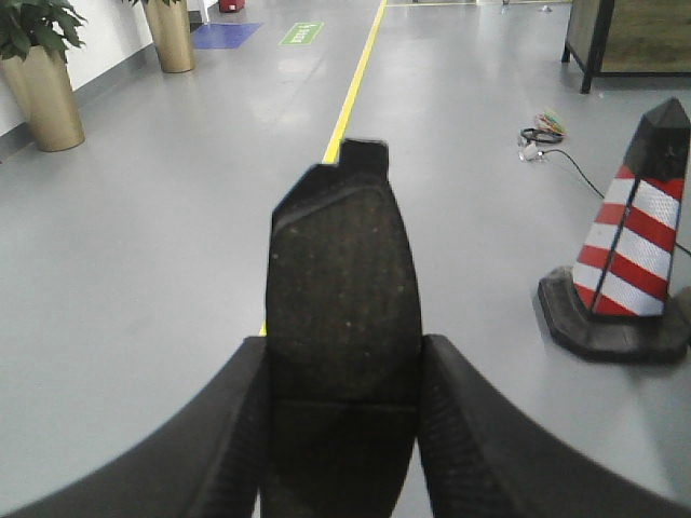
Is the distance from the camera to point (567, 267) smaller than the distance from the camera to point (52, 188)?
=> yes
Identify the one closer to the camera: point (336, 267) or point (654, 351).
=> point (336, 267)
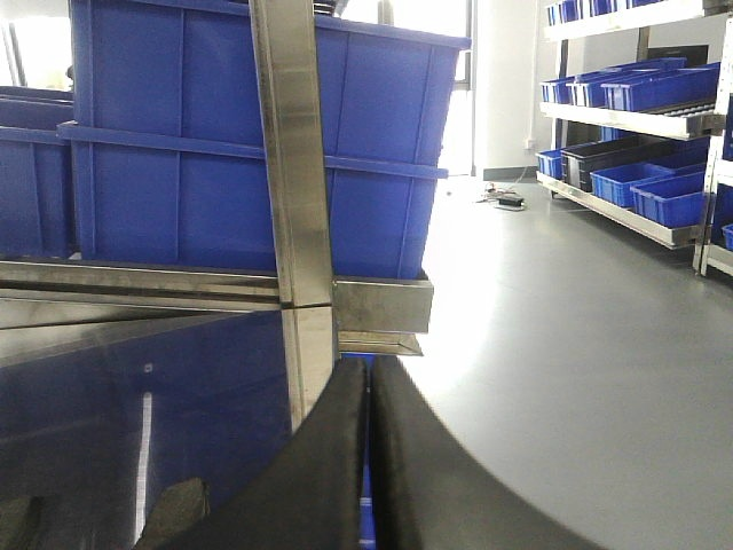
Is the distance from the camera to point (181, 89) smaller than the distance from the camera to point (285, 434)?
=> no
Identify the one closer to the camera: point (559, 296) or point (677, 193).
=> point (559, 296)
